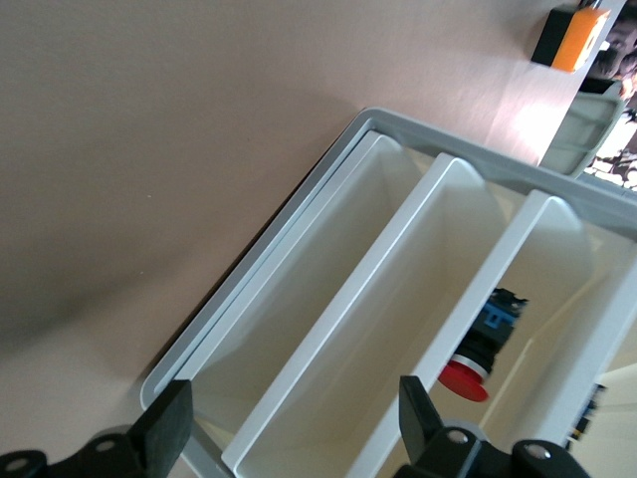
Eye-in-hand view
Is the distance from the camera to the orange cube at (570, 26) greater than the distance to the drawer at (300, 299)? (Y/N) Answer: Y
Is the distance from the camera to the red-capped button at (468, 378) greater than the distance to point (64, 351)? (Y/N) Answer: Y
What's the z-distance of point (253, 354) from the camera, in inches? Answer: roughly 11.2 inches
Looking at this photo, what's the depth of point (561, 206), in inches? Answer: roughly 9.5 inches
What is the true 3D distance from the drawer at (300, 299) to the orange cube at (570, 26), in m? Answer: roughly 0.579 meters
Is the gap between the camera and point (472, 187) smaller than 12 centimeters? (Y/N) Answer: N
